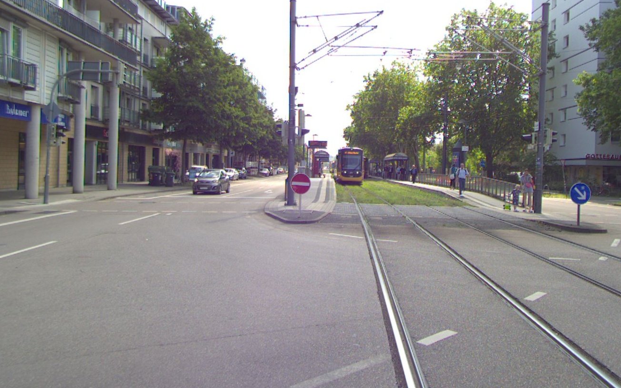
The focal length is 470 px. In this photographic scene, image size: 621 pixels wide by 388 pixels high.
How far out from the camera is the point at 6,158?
23.8 m

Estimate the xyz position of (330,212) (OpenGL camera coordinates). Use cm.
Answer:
(66, -57, -1545)

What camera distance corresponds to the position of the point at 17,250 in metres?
8.79

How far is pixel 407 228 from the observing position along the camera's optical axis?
1206cm

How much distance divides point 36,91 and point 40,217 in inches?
319

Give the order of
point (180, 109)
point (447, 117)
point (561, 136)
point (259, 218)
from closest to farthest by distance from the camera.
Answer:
point (259, 218), point (180, 109), point (561, 136), point (447, 117)

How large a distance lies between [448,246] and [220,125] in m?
29.4

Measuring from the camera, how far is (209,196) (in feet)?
77.5

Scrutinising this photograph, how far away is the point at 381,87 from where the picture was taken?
237 ft

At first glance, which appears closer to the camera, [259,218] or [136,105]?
[259,218]

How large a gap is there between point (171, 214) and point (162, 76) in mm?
23090

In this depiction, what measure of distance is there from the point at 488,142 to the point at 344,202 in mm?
41462

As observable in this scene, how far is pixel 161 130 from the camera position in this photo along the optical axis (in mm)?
42175

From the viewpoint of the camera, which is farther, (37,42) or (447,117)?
(447,117)

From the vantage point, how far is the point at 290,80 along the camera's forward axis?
18451mm

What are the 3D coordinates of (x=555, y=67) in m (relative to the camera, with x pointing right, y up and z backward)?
(29.26, 14.52, -55.33)

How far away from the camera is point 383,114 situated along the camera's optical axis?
77933 mm

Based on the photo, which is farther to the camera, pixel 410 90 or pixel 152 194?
pixel 410 90

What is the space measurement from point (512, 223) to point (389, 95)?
199 feet

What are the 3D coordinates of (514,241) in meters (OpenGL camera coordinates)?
(4.47, -0.99, -10.38)

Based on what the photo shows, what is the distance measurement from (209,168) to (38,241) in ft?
184

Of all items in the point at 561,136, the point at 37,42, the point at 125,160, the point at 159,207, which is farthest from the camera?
the point at 561,136

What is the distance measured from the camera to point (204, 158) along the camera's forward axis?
208ft
